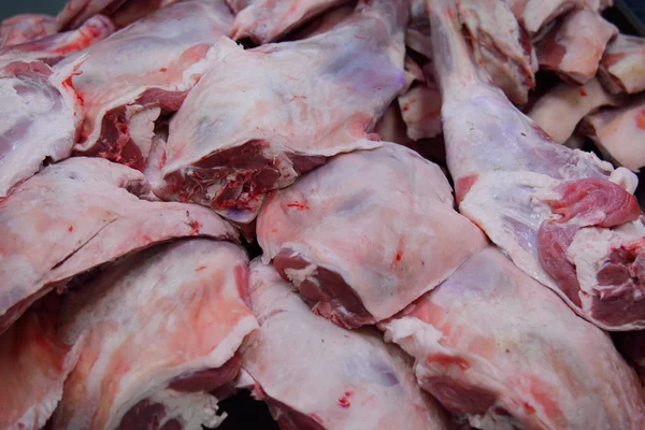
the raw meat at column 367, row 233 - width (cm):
15.7
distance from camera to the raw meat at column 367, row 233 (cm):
76.4
